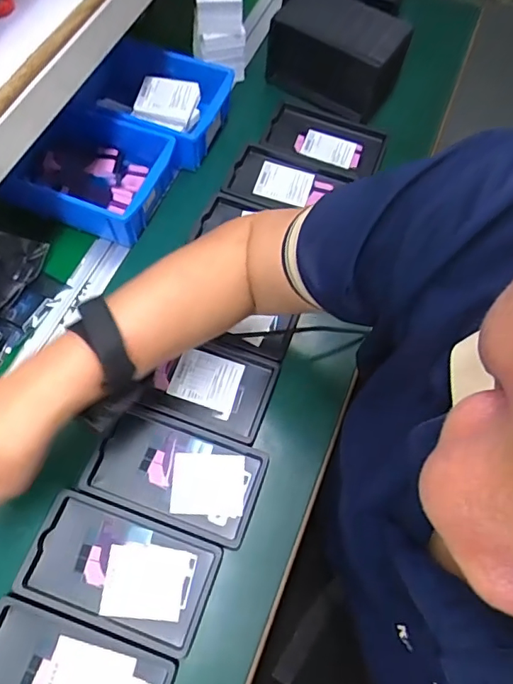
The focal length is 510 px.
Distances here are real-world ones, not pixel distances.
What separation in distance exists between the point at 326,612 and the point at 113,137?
602mm

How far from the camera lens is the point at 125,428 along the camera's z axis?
504mm

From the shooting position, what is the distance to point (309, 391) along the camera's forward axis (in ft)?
1.758

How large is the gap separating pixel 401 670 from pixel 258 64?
29.28 inches

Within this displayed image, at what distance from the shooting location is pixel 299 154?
65.8 cm

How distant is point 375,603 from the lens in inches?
12.76

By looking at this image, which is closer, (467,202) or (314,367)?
(467,202)

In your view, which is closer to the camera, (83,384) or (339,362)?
(83,384)

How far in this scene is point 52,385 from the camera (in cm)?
35.4

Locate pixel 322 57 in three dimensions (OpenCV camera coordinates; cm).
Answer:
(8.6, -37.2, 66.1)

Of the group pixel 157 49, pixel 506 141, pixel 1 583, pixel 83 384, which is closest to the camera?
pixel 506 141

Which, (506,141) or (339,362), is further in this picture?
(339,362)

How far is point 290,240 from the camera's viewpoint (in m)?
0.372

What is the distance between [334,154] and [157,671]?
1.981 feet

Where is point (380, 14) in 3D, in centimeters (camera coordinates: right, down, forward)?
(15.2, -40.2, 62.0)

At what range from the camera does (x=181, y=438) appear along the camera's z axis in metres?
0.502

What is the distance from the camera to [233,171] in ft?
2.121

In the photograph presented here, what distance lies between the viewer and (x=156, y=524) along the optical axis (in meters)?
0.466

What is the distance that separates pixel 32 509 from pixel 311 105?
0.606 m

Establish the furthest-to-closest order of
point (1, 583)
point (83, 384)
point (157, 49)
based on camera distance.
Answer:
point (157, 49) → point (1, 583) → point (83, 384)

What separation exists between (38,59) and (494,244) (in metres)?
0.376

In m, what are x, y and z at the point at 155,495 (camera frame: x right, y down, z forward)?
(-0.096, 0.145, 0.479)

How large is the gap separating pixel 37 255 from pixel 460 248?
47.0cm
